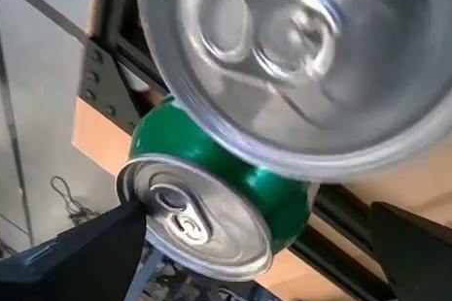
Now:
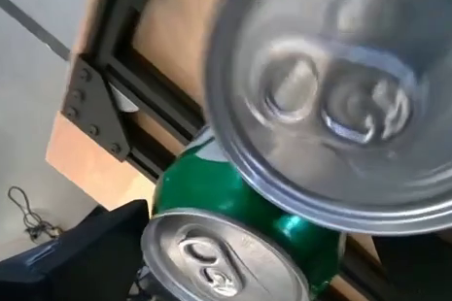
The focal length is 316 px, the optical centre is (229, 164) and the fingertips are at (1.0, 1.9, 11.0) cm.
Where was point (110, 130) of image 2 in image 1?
[124, 110]
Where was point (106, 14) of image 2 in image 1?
out of view
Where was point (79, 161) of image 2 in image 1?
[101, 143]
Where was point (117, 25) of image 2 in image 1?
[120, 4]
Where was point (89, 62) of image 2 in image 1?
[100, 44]
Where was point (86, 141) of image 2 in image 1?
[105, 122]
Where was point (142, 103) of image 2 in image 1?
[151, 81]
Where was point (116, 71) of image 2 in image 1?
[125, 51]
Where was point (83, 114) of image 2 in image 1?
[98, 96]
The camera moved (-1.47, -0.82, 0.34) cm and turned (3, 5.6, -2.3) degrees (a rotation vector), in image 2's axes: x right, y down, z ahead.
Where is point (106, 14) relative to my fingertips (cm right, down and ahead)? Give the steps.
In image 1: out of view, so can't triangulate
Depth ≈ 18.4 cm
Right of the camera ≈ -7.2 cm
Down from the camera ≈ -8.9 cm
From the fingertips = (right, down, depth) - fingertips = (-7.2, -8.9, 18.4) - (1.0, 1.9, 11.0) = (-8.2, -10.8, 7.4) cm
Would closing now pinch that exact spot? no
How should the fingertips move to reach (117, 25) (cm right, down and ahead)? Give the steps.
In image 1: (120, 4)
Lens distortion: small
Without the rotation = (120, 4) rotated by (-3, -5.6, 2.3) degrees = (94, 14)
Shift in x = 94 - 117 = -23 px
Pixels from centre = 94 - 229 = -135 px
Depth = (focal length · move right - pixels from centre · move ahead) / shift = (316 · (-1.47) - (-135) · 0.34) / (-23) = (-464.52 - (-45.9)) / (-23) = -418.62 / (-23) = 18.2 cm
Right of the camera = (x - centre x) · depth / focal length = (117 - 229) · 18.2 / 316 = -6.5 cm
Down from the camera = (y - centre y) · depth / focal length = (25 - 164) · 18.2 / 316 = -8.0 cm
From the fingertips = (right, down, depth) - fingertips = (-6.5, -8.0, 18.2) - (1.0, 1.9, 11.0) = (-7.5, -9.9, 7.2) cm
Would closing now pinch that exact spot? no
